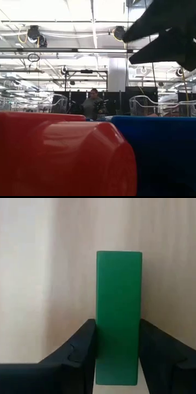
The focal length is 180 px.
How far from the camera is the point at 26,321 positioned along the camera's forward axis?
0.116 m

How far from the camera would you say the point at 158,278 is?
112mm

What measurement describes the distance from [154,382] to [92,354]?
3.0 cm

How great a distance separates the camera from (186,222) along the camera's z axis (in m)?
0.109

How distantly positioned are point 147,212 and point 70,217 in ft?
0.158

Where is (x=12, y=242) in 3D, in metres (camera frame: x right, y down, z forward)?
(-0.055, -0.034, 0.113)

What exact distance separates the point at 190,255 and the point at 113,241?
0.160ft

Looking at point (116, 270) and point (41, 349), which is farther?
point (41, 349)

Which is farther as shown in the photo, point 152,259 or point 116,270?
point 152,259

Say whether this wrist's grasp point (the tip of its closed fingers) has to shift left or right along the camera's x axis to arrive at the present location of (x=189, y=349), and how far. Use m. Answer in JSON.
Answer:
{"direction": "right", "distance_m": 0.025}

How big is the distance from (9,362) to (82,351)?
0.257ft

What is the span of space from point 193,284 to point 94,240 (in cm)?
6.8

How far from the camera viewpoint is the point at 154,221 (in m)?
0.110

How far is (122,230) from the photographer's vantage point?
111 millimetres

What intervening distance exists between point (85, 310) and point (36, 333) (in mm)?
36

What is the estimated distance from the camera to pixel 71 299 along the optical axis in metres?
0.114

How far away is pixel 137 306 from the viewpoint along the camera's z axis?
0.093 meters

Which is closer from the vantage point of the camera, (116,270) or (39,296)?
(116,270)

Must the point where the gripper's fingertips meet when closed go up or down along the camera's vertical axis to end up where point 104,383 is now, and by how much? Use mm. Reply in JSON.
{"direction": "down", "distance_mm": 28}

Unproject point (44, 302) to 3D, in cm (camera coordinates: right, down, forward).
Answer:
(-3.5, 0.4, 11.5)

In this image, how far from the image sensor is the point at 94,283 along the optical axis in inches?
4.45

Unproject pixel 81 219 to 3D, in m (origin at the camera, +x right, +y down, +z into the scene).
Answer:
(-0.011, -0.048, 0.111)

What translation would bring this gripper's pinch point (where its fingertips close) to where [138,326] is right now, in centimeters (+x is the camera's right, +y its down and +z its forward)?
(1.1, -0.4, -1.8)

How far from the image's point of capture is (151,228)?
0.110 meters

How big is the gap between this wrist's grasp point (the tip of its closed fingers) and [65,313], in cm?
3.3
